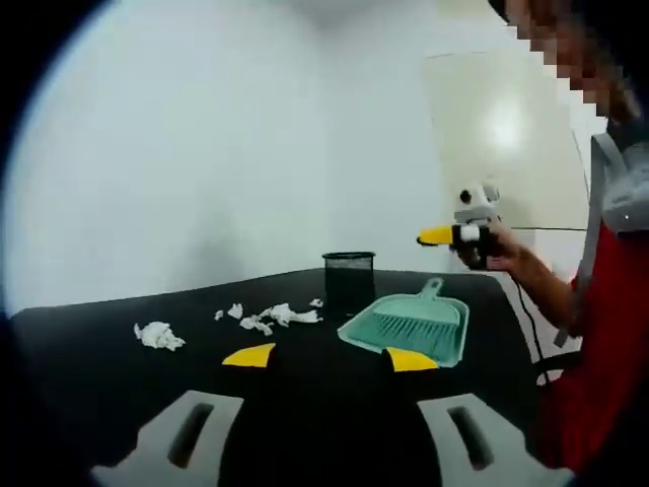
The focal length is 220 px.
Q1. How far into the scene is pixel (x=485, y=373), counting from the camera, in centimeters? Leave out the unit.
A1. 12.7

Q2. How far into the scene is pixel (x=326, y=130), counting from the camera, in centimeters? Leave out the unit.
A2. 92.1

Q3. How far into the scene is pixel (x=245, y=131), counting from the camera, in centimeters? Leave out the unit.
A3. 61.3

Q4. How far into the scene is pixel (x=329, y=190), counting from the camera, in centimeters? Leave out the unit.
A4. 93.3

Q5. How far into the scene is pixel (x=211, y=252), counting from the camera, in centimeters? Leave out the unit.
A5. 56.1

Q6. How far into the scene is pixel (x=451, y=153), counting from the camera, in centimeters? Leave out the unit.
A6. 61.8

